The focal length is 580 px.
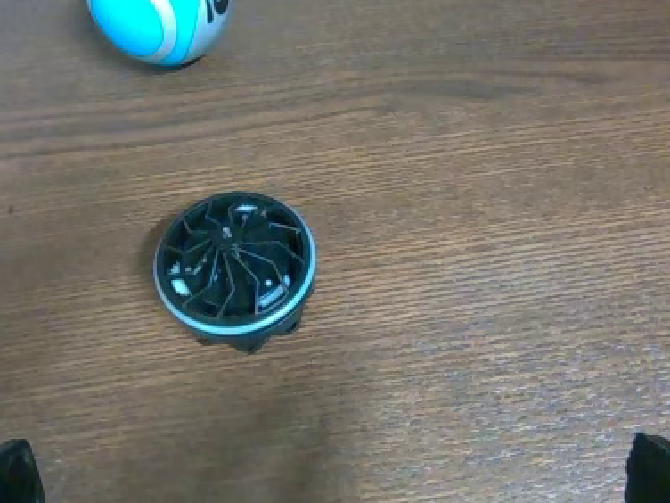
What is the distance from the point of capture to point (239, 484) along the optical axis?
0.566 feet

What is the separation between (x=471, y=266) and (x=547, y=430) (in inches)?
2.41

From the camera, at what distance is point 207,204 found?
197 mm

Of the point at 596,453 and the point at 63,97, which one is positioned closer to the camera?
the point at 596,453

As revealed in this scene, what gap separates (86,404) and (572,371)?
0.523 ft

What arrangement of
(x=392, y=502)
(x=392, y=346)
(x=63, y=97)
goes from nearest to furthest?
1. (x=392, y=502)
2. (x=392, y=346)
3. (x=63, y=97)

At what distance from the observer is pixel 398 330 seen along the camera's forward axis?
0.198 m

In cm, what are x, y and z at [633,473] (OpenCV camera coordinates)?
(4.7, 3.5, 9.2)

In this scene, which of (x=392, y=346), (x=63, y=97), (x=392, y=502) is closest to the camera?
(x=392, y=502)

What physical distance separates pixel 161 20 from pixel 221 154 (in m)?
0.056

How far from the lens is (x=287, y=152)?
0.781 ft

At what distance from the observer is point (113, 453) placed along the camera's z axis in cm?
17.6

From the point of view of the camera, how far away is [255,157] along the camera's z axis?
0.237 meters

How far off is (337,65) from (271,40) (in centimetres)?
3.5

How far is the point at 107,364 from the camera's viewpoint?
0.191m

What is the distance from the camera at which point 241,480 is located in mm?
173

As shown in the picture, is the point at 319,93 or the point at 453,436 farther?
the point at 319,93

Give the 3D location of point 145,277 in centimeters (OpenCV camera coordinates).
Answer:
(-6.9, 0.9, 20.8)

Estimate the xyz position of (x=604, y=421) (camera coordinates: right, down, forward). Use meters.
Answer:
(0.085, 0.054, 0.183)

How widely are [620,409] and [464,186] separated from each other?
0.318 feet

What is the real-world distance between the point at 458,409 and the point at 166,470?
93mm

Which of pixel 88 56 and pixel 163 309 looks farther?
pixel 88 56

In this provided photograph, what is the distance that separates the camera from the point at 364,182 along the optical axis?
23.1cm
